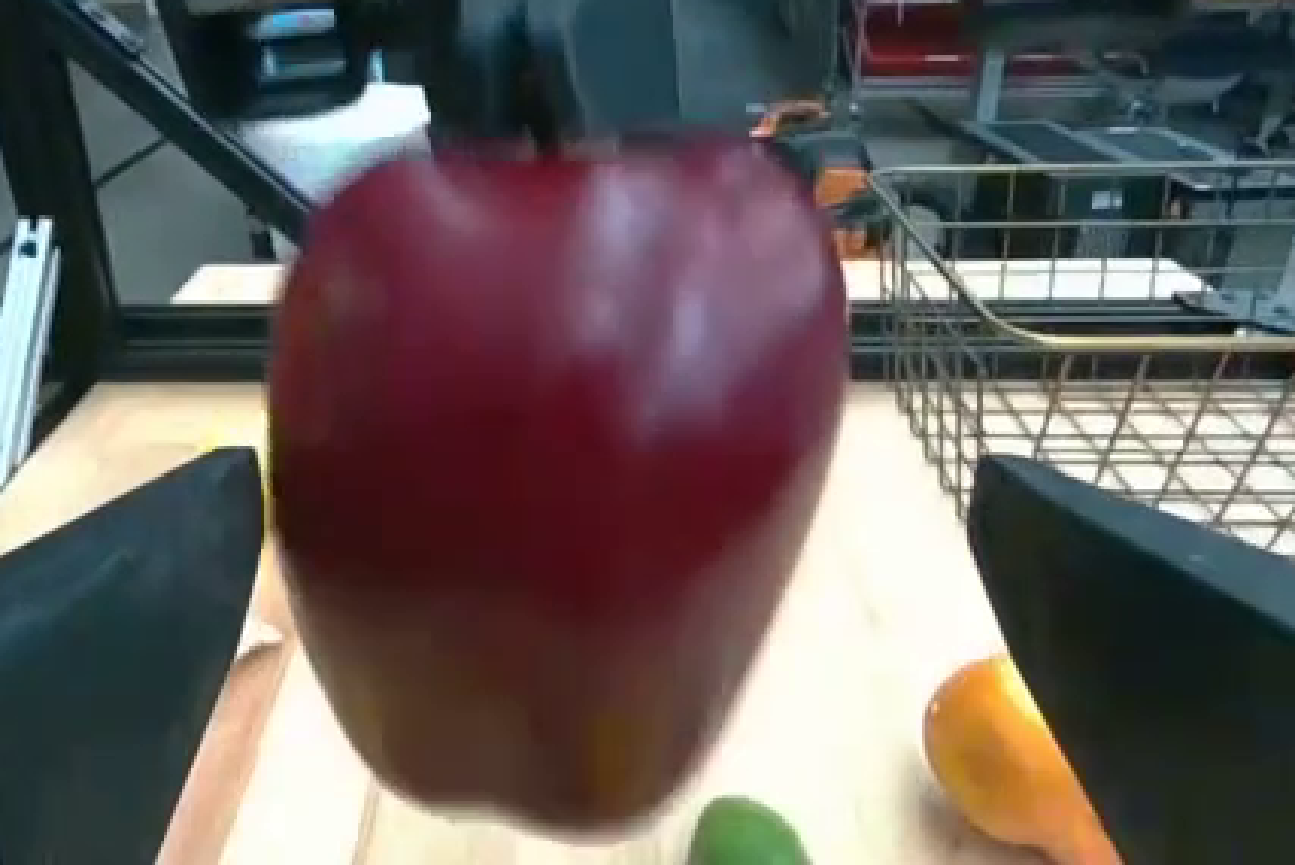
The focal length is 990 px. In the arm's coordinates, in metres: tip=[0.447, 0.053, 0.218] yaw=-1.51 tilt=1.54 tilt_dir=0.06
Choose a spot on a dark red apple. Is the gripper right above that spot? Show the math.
Dark red apple: at (559, 353)
Where the gripper would land: (632, 492)
Gap right in the image ≈ -0.007 m
Gap up in the image ≈ -0.011 m, after correcting for the viewing angle (in raw pixels, the point is above the landing spot)
Image right, in the arm's axes = (cos(yaw), sin(yaw)) = (cos(-1.51), sin(-1.51)) = (0.061, -0.998)
Image up, in the arm's axes = (-sin(yaw), cos(yaw)) = (0.998, 0.061)
Move = gap right × image right + gap up × image up = -0.007 × (0.061, -0.998) + (-0.011) × (0.998, 0.061) = (-0.011, 0.006) m
Goal = tip + move = (0.447, 0.053) + (-0.011, 0.006) = (0.436, 0.059) m
Distance to move = √((-0.011)² + 0.006²) = 0.013 m
Lined up (within 0.02 m)? 0.013 < 0.02, so yes
